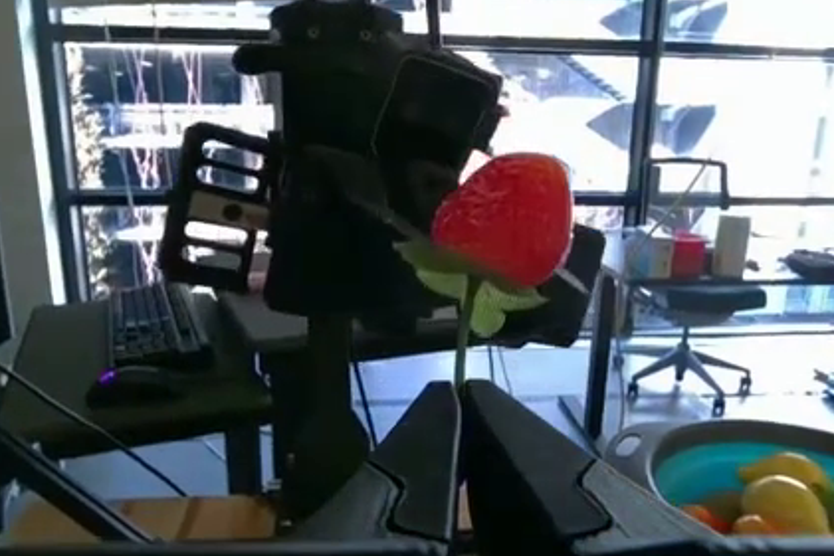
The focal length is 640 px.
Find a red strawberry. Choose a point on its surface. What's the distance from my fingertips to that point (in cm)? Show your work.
Where the fingertips would meet: pixel (469, 401), depth ≈ 10.9 cm
Red strawberry: pixel (502, 220), depth ≈ 10.3 cm
Ahead = object depth − fingertip depth = 10.3 − 10.9 = -0.6 cm
Right of the fingertips ≈ 0.5 cm
Down from the fingertips ≈ -3.0 cm
Straight-line distance = √(ahead² + right² + down²) = √((-0.6)² + 0.5² + (-3.0)²) = 3.1 cm
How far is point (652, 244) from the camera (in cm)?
218.4
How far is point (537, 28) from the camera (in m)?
3.421
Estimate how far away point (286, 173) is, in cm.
22.7
